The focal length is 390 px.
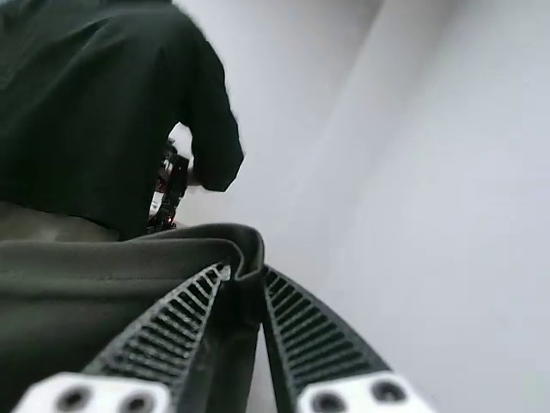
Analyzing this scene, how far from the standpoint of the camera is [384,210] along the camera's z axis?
1.087 metres

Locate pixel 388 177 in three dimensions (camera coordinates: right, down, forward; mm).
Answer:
(341, -65, 1130)

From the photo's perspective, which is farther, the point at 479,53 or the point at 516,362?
the point at 479,53

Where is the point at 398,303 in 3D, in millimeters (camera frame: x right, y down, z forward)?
(297, 239, 908)

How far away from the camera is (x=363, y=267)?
3.511 feet

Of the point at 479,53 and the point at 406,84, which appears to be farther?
the point at 406,84

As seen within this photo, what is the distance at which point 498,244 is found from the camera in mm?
746

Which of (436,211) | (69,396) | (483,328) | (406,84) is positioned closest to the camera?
(69,396)

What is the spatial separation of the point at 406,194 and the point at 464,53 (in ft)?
1.372

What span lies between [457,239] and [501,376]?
0.283m

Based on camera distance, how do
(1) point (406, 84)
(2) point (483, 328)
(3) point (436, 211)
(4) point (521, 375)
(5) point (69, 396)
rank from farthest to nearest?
(1) point (406, 84), (3) point (436, 211), (2) point (483, 328), (4) point (521, 375), (5) point (69, 396)

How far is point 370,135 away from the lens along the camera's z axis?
1290mm

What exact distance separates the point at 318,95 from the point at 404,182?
1.854ft

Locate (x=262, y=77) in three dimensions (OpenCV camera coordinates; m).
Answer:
(-0.027, -0.446, 1.426)

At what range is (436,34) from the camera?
1217 mm

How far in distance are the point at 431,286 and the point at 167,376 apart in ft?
2.827

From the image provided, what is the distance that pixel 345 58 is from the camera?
147.6cm

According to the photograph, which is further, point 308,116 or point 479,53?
point 308,116

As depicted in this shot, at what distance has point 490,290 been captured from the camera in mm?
723

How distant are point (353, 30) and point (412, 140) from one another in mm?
605

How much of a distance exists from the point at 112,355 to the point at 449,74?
1.199 meters

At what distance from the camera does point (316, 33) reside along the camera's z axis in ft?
4.770

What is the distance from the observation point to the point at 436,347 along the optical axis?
0.775 meters
